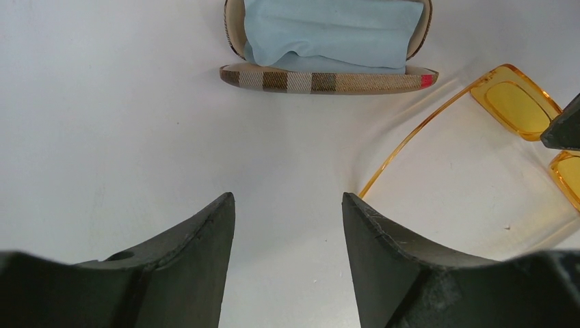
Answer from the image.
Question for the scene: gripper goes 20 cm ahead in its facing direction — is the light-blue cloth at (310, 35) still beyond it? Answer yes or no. no
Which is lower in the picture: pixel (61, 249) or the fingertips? pixel (61, 249)
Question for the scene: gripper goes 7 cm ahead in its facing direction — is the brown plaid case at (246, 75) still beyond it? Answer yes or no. yes
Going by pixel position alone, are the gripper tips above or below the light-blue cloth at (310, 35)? below
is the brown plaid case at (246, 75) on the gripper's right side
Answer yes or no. no
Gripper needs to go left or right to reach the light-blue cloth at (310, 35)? right
